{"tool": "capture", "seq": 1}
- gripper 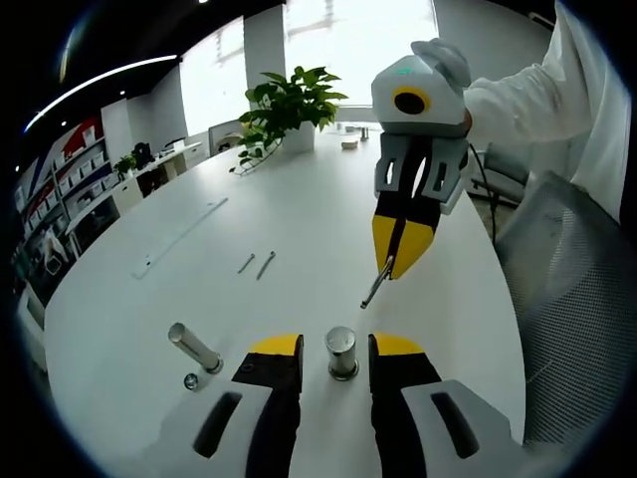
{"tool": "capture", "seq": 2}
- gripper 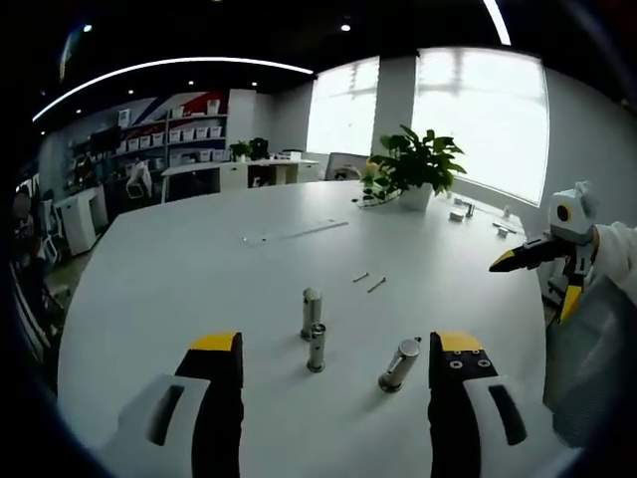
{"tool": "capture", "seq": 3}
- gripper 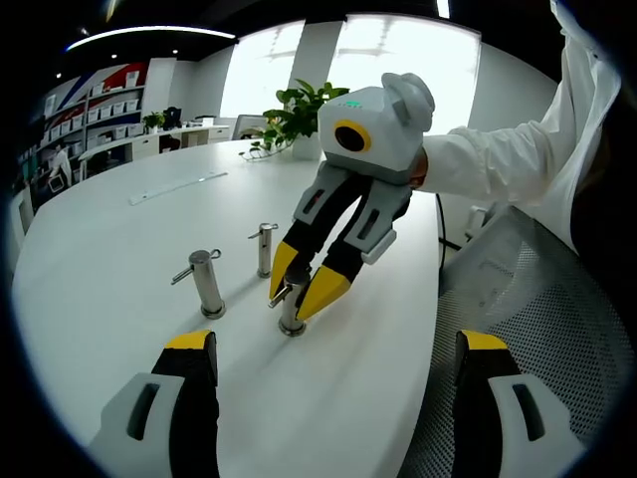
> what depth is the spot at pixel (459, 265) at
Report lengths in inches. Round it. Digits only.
11
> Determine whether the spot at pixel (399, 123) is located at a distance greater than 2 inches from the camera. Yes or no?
yes
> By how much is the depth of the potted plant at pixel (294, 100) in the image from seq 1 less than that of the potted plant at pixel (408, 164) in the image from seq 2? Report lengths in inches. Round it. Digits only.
7
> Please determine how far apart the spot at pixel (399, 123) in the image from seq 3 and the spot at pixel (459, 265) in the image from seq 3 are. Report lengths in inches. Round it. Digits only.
10
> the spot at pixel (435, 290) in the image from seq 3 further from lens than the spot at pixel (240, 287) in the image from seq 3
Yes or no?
yes
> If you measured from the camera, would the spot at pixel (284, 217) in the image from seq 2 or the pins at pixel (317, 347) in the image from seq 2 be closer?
pins at pixel (317, 347) in the image from seq 2
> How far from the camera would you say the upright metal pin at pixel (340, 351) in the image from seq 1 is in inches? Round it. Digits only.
5
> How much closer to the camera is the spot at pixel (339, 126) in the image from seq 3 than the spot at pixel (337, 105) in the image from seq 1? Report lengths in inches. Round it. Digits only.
76
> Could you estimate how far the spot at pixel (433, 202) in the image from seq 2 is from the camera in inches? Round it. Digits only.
43
